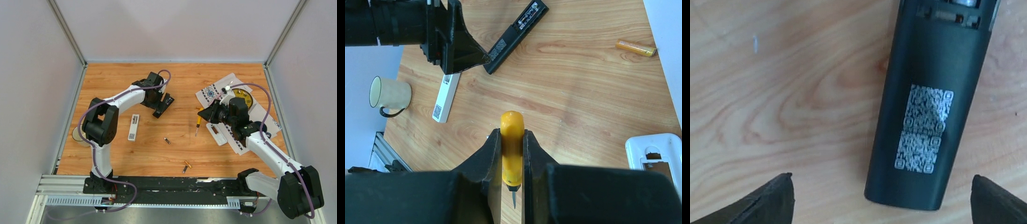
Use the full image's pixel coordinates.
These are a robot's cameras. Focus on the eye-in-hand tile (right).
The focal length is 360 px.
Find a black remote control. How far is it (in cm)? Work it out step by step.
Pixel: (925, 110)
Endpoints: (891, 56), (978, 77)
Apparent size = √((978 − 891)² + (77 − 56)²) = 89 px
Real size ≈ 3.8 cm
Depth = focal length × real size ÷ apparent size = 360 × 3.8 ÷ 89 = 15.4 cm
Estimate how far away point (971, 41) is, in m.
0.145
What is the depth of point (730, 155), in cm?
18.2
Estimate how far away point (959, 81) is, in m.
0.151
